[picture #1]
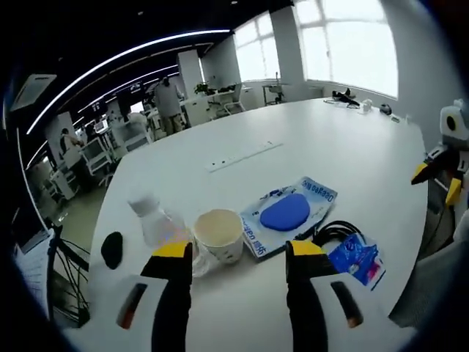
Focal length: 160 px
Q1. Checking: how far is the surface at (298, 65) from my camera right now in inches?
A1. 86.6 in

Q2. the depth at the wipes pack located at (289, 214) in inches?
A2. 11.0 in

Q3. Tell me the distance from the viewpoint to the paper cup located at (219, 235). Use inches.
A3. 7.7 in

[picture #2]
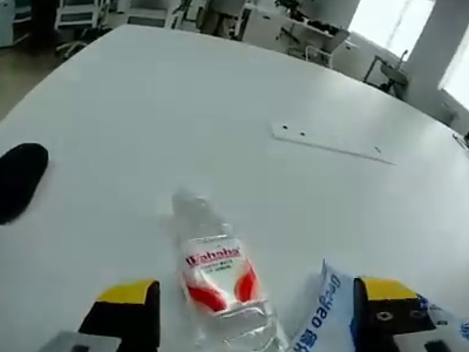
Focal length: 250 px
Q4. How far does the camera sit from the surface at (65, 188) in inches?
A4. 8.5 in

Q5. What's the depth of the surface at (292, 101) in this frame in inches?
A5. 20.2 in

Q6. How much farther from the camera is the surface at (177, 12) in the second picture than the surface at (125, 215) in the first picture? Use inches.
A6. 66.5 in

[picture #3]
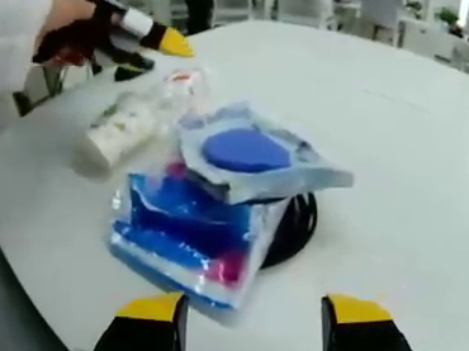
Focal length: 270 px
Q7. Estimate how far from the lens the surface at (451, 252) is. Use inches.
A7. 7.4 in

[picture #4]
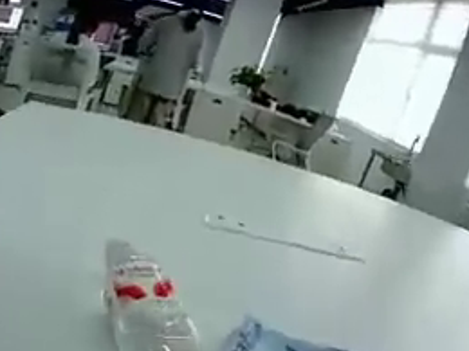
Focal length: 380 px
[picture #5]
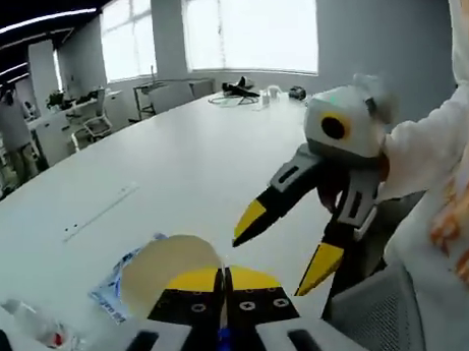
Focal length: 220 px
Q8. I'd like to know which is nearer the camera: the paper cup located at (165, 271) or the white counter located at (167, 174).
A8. the paper cup

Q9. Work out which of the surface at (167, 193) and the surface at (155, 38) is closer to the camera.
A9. the surface at (167, 193)

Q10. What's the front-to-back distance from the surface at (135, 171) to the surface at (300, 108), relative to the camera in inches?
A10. 23.2 in

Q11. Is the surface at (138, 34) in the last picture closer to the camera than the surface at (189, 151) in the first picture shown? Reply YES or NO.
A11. NO

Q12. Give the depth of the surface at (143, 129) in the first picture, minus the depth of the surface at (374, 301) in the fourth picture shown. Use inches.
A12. 60.7 in

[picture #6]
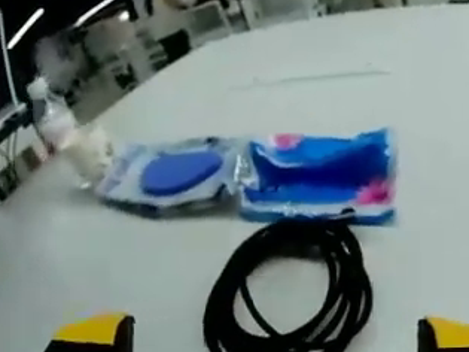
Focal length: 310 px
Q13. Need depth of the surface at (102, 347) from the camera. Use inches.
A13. 3.2 in

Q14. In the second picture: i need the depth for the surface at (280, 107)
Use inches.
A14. 18.5 in

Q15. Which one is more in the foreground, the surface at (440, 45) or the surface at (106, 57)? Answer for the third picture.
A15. the surface at (106, 57)

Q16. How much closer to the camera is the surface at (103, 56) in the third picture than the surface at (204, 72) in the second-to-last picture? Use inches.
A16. 91.8 in

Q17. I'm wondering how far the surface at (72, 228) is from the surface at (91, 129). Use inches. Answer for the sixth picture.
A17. 5.3 in

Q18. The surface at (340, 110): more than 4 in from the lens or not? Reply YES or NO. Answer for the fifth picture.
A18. YES

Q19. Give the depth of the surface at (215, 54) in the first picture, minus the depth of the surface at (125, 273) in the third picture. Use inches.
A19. 168.8 in

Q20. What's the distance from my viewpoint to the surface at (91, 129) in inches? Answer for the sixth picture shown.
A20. 15.5 in

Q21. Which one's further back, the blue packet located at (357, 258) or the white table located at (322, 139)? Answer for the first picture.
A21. the white table

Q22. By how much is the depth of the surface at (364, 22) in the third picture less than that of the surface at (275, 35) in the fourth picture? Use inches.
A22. 179.1 in

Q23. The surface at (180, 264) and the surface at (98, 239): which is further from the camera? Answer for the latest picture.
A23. the surface at (98, 239)

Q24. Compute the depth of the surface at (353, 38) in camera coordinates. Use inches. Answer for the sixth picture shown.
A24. 23.8 in

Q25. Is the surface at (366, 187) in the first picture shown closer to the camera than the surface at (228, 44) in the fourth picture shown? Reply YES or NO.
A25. YES

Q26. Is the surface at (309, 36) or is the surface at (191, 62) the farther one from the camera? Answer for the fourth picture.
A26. the surface at (309, 36)

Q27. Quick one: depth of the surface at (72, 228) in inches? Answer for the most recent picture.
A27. 14.2 in

